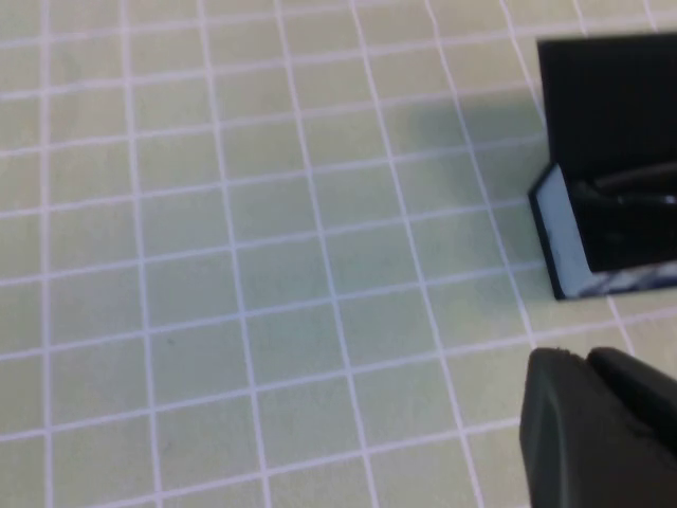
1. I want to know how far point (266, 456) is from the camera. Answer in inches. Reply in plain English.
Point (266, 456) sits 12 inches from the camera.
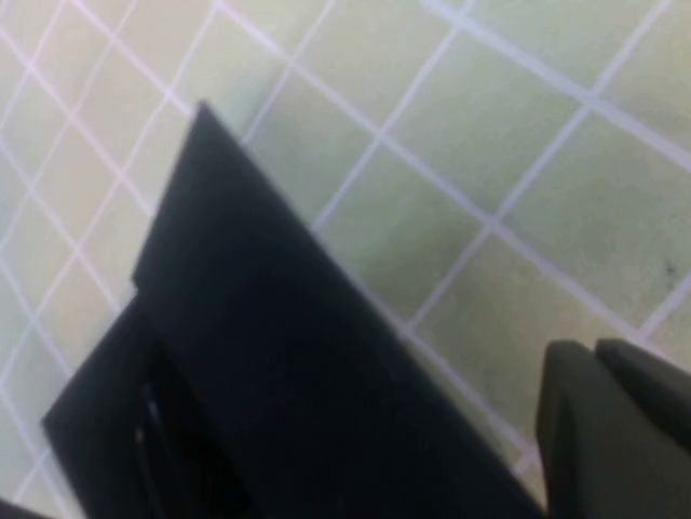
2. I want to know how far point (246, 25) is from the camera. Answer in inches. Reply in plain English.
Point (246, 25) sits 11 inches from the camera.
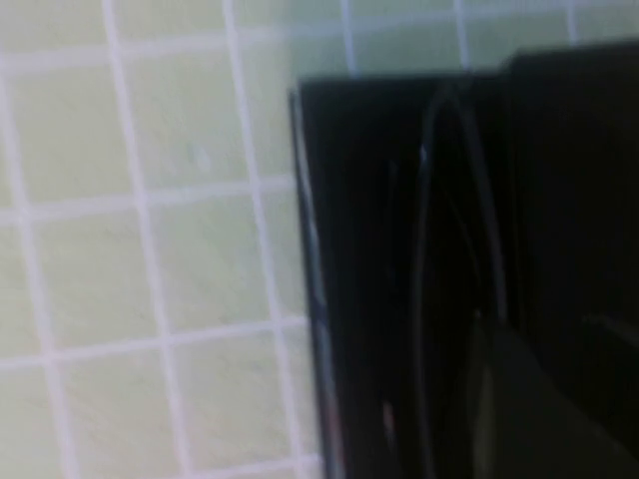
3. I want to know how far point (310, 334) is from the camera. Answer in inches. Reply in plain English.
Point (310, 334) sits 8 inches from the camera.
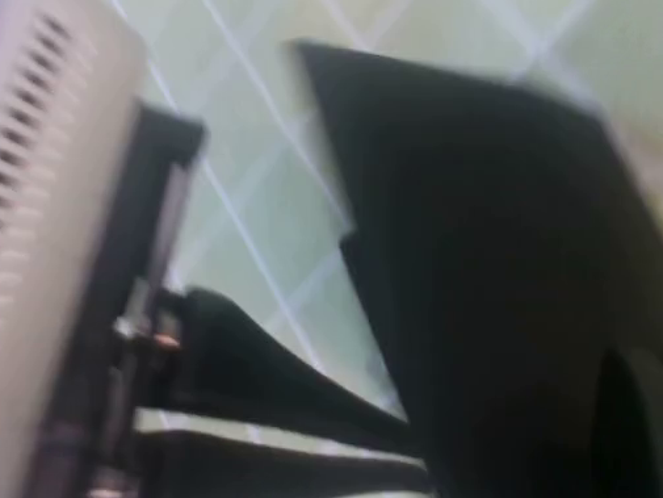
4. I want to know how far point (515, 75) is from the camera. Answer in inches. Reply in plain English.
Point (515, 75) sits 9 inches from the camera.
